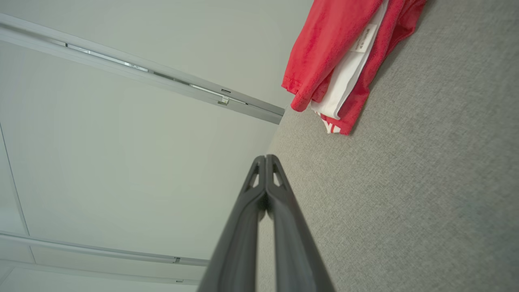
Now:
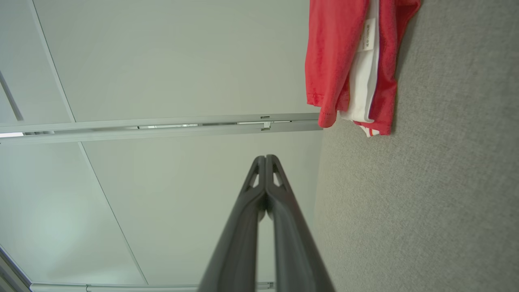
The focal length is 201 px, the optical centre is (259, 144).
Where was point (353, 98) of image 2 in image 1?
[330, 92]
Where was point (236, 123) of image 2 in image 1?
[192, 85]
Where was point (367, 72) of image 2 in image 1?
[351, 72]
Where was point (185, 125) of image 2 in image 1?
[131, 65]
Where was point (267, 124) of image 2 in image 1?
[224, 98]
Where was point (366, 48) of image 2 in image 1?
[359, 50]
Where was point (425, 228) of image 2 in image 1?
[353, 220]
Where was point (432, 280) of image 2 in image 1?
[345, 265]
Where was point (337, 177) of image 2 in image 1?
[283, 165]
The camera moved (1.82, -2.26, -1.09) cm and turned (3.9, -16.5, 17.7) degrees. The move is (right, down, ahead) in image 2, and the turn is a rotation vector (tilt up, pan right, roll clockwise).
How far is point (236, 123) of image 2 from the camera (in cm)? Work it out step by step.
Same point in image 1: (192, 85)
Lens distortion: small
Without the rotation = (192, 85) rotated by (-3.9, 16.5, -17.7) degrees = (240, 115)
Disparity in y = 115 - 123 = -8 px, too small to triangulate
Estimated depth ≈ 76.2 cm
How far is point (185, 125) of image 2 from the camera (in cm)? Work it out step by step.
Same point in image 1: (131, 65)
Lens distortion: small
Without the rotation = (131, 65) rotated by (-3.9, 16.5, -17.7) degrees = (189, 117)
Disparity in y = 117 - 125 = -8 px, too small to triangulate
Estimated depth ≈ 75.1 cm
